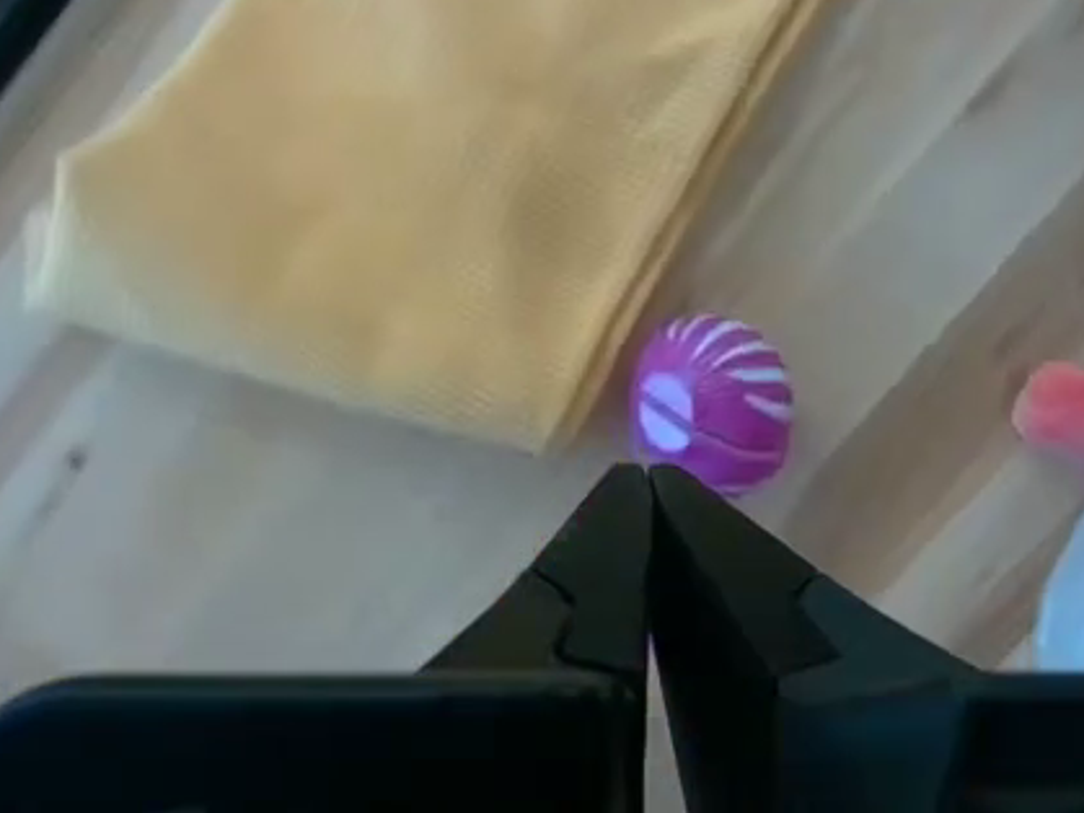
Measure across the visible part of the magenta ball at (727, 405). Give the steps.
Actual size: about 5.0 cm
Opposite edges: (637, 362), (790, 436)
Size in pixels = sqrt((790 - 637)^2 + (436 - 362)^2) = 170 px
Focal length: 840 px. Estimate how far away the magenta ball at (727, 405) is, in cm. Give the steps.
Depth = focal length * actual size / size in pixels = 840 * 5.0 / 170 = 24.7 cm
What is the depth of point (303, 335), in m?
0.246
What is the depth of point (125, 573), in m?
0.289
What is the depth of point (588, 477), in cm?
27.2
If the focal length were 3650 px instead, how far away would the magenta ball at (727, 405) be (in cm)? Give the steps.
Depth = focal length * actual size / size in pixels = 3650 * 5.0 / 170 = 107.4 cm
